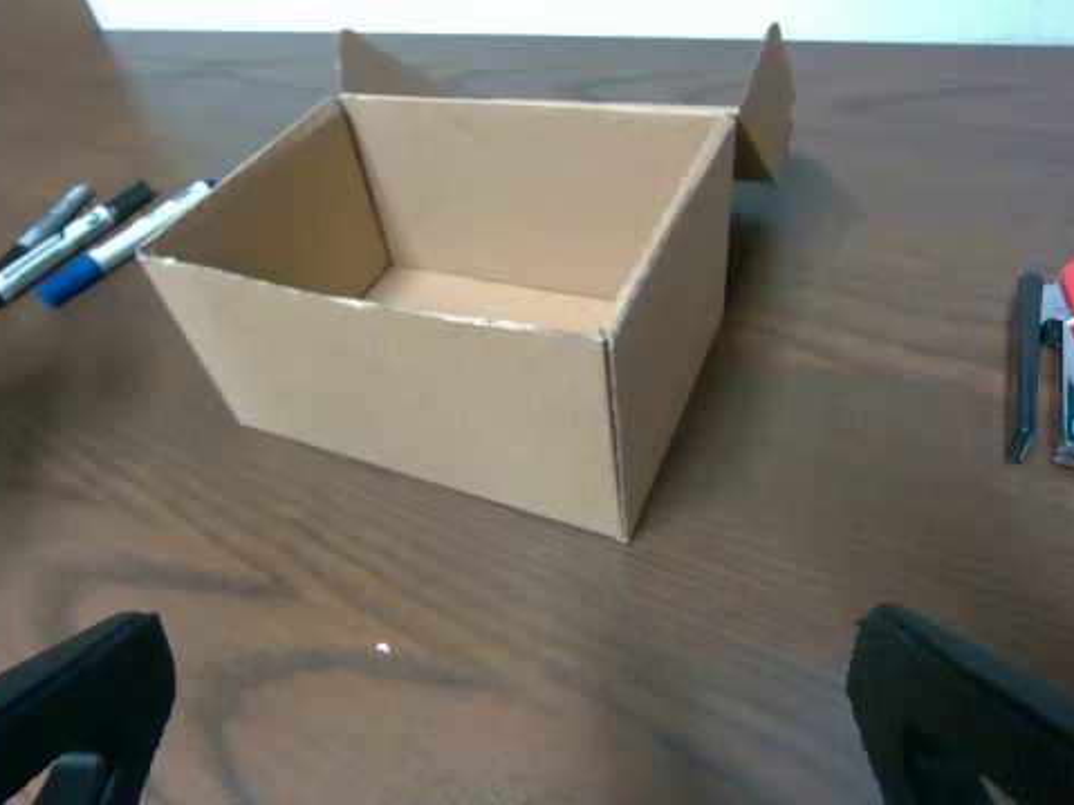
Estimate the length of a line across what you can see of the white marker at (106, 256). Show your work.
True size ~ 13.3 cm
Endpoints: (41, 300), (214, 184)
Apparent size = sqrt((214 - 41)**2 + (300 - 184)**2) = 208 px
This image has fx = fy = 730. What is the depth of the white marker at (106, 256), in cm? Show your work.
Distance = focal length * true size / apparent size = 730 * 13.3 / 208 = 46.7 cm
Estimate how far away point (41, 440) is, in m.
0.358
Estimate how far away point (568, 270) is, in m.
0.355
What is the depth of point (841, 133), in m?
0.438
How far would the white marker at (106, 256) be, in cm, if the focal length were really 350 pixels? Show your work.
Distance = focal length * true size / apparent size = 350 * 13.3 / 208 = 22.4 cm
